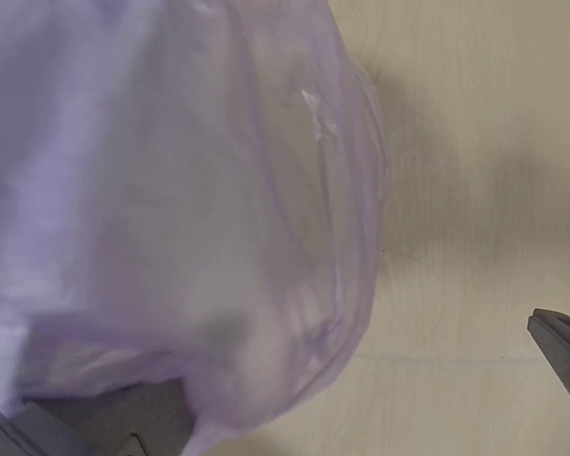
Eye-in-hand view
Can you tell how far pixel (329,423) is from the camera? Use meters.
Roughly 0.259 meters.

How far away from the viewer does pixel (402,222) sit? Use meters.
0.261 meters or so.

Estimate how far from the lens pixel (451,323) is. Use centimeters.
Pixel (451,323) sits about 24.0 centimeters away.

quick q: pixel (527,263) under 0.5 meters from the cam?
Yes

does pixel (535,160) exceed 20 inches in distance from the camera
No

